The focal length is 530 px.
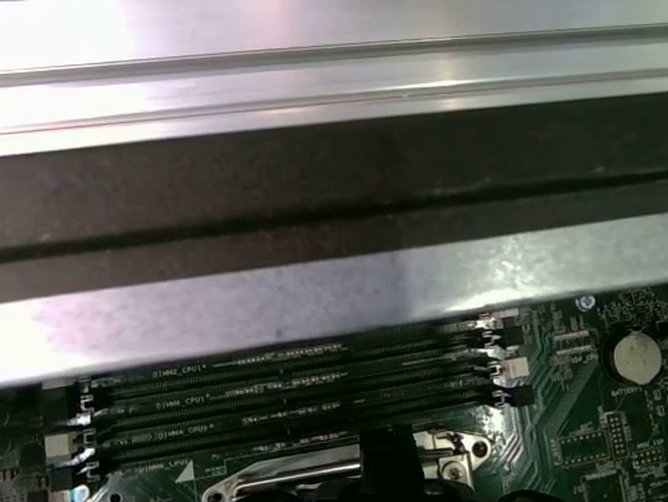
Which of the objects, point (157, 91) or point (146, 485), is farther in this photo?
point (157, 91)

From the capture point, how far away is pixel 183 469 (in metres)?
0.183

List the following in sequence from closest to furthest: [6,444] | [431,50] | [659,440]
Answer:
[6,444] < [659,440] < [431,50]

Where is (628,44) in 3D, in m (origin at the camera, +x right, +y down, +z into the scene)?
(0.138, -0.097, 0.241)

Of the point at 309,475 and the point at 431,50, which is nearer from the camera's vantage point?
the point at 309,475

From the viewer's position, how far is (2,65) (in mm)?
214

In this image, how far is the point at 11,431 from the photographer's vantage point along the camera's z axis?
18.0 cm

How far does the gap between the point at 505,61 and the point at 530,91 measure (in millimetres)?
18

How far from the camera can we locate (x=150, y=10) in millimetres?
222

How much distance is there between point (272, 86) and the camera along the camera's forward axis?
8.81 inches

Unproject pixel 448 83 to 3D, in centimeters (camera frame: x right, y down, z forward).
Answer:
(5.1, -7.4, 23.1)

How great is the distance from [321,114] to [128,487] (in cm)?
15.7

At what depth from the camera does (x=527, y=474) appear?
0.193 metres

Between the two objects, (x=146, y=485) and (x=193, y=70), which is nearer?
(x=146, y=485)

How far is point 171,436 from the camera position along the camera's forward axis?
0.600 ft

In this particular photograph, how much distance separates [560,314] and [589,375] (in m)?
0.025

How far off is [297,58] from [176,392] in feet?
0.466

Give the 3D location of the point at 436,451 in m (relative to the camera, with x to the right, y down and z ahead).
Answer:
(0.036, 0.071, 0.188)

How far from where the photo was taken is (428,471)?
185 mm

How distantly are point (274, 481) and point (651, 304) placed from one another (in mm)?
159

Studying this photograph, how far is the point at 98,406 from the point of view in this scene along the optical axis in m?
0.178

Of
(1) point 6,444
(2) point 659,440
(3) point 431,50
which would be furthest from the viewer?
(3) point 431,50

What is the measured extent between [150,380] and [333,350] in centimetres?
6.3
